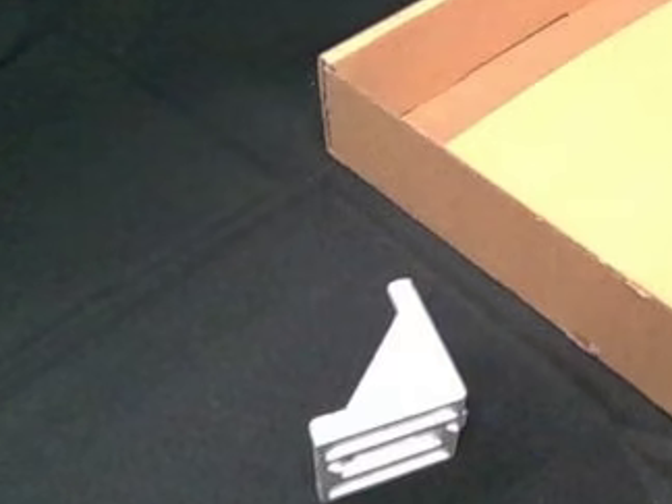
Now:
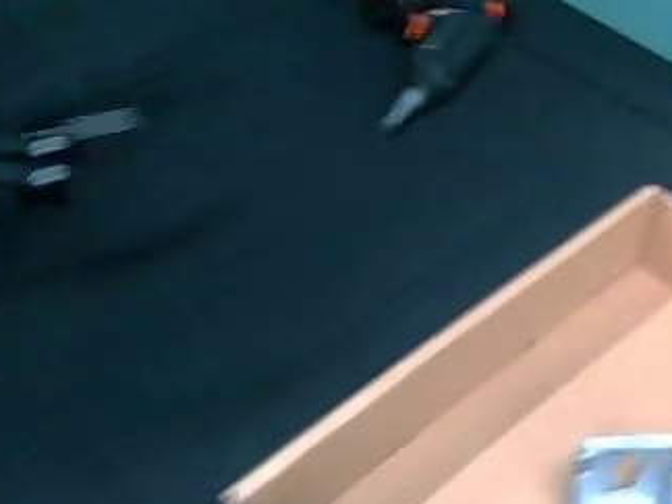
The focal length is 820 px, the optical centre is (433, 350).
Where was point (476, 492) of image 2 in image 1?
[529, 112]
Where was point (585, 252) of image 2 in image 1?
out of view
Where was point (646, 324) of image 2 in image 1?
[667, 4]
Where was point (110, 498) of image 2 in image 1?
[194, 117]
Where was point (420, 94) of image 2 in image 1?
out of view
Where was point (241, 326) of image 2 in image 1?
[298, 0]
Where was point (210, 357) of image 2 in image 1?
[272, 21]
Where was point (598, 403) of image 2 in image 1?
[631, 56]
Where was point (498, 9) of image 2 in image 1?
out of view
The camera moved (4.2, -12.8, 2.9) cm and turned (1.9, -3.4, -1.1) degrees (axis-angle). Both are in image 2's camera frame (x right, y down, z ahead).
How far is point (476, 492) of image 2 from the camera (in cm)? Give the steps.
Match in image 1: (529, 112)
Lens distortion: small
Corrected for the turn = (529, 112) rotated by (-1.9, 3.4, 1.1) degrees = (582, 142)
Shift in y = 142 − 492 = -350 px
Pixels from centre = 142 − 350 = -208 px
Depth = (focal length × move down − pixels from centre × move ahead) ÷ shift = (820 × (-12.8) − (-208) × 2.9) ÷ (-350) = (-10496 − (-603.2)) ÷ (-350) = -9892.8 ÷ (-350) = 28.3 cm
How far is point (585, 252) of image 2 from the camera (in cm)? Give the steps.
Match in image 1: out of view, so can't triangulate
Depth by eye ≈ 30.7 cm
